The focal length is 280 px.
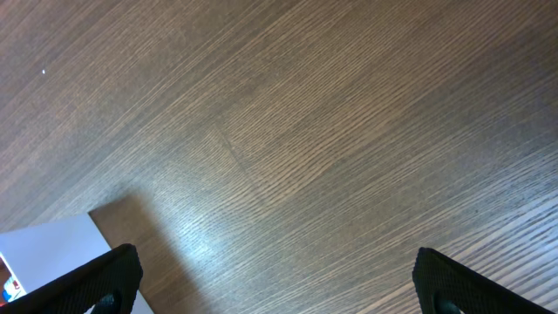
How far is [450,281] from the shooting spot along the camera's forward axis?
2.98 inches

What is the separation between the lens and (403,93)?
24.4 cm

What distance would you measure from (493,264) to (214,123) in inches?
10.79

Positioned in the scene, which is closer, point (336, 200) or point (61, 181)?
point (336, 200)

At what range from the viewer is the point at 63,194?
321 mm

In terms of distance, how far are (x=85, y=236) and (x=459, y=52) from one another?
1.296ft

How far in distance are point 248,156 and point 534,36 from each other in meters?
0.257

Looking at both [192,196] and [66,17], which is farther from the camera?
[66,17]

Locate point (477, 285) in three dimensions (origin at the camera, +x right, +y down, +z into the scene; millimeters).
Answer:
(48, 31, 67)

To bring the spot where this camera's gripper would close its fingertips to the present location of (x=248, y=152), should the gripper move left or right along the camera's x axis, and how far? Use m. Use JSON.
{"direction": "left", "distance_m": 0.026}

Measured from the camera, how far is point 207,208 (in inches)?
11.17

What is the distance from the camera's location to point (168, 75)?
291mm

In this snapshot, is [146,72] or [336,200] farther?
[146,72]

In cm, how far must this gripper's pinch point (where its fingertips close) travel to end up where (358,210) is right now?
17.6

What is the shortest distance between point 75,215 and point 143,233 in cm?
9.0

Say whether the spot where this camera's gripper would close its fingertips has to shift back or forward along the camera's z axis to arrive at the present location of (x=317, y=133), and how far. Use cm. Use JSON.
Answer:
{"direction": "forward", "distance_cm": 16.5}

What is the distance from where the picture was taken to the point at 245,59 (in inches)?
10.77

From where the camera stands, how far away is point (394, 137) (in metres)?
0.246

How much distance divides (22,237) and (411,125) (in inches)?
13.77

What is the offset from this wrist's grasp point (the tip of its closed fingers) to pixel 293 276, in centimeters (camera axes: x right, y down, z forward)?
(1.6, 7.9, 17.2)

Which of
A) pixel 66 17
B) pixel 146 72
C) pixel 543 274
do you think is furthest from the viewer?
pixel 66 17

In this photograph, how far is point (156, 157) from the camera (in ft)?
0.968

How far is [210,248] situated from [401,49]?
0.258 meters

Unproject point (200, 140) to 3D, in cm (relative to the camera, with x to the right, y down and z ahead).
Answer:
(-7.6, -1.5, 28.4)

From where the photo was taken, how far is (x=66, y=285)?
0.212 ft

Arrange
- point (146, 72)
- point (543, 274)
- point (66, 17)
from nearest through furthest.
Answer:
point (543, 274)
point (146, 72)
point (66, 17)

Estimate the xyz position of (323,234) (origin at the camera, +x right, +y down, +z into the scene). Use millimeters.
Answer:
(43, 72, 260)
